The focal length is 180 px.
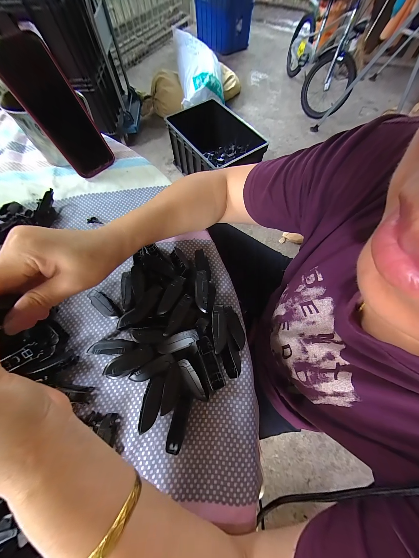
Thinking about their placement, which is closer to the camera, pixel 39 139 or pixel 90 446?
pixel 90 446

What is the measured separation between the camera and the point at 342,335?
200 millimetres

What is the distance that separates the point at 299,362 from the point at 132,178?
415mm

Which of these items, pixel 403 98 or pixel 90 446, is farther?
pixel 403 98

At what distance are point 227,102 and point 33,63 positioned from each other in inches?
84.09

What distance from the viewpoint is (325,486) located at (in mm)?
787

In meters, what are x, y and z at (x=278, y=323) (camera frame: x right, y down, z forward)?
(0.122, 0.078, 0.320)

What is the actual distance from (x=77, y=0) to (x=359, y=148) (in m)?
2.162

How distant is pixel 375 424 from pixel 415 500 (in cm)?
4.3

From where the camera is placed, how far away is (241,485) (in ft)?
0.607

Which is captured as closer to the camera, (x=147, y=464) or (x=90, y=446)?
(x=90, y=446)

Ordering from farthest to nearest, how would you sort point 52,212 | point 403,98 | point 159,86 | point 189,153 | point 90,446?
point 159,86 → point 403,98 → point 189,153 → point 52,212 → point 90,446

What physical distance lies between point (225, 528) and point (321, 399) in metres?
0.155

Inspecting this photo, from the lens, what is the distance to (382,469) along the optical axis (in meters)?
0.140

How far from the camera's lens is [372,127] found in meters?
0.166

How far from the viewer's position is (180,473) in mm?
188

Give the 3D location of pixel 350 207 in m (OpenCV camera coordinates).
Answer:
(0.143, -0.073, 0.184)

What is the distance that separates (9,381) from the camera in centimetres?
10.9

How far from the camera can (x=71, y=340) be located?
236 millimetres

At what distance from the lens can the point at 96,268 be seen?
6.37 inches

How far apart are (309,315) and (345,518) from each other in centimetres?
18.1

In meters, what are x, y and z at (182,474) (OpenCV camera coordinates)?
(-0.027, 0.202, 0.188)

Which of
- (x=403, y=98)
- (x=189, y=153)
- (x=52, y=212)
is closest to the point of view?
(x=52, y=212)
